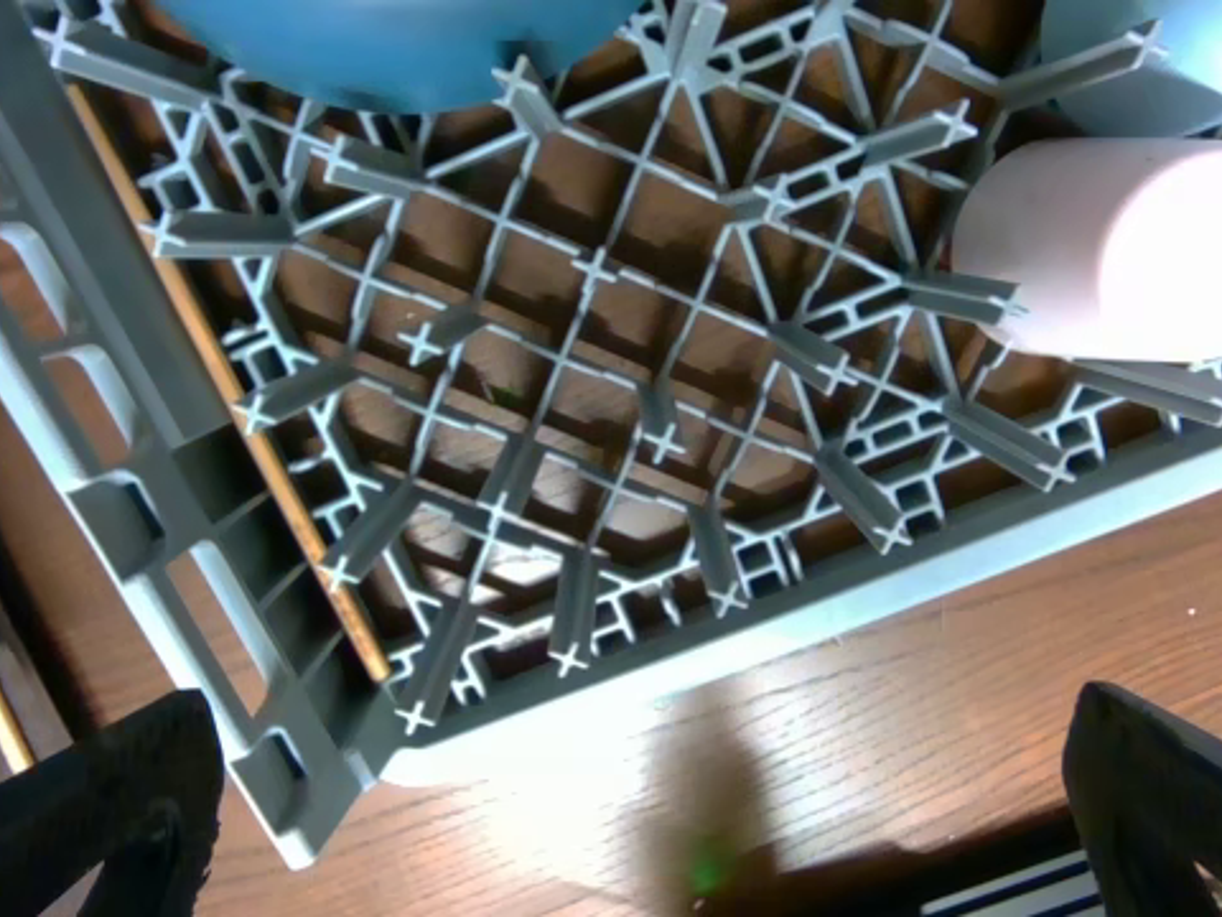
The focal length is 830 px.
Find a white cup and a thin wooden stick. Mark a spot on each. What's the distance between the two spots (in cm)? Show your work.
White cup: pixel (1149, 233), depth ≈ 21.3 cm
Thin wooden stick: pixel (176, 284), depth ≈ 29.1 cm
Gap in the image plane ≈ 29.8 cm
Depth gap = 29.1 - 21.3 = 7.8 cm
Total distance = √(gap in the image plane² + depth gap²) = √(29.8² + 7.8²) = 30.8 cm
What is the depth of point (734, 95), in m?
0.294
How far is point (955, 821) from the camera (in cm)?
38.5
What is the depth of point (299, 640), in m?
0.310
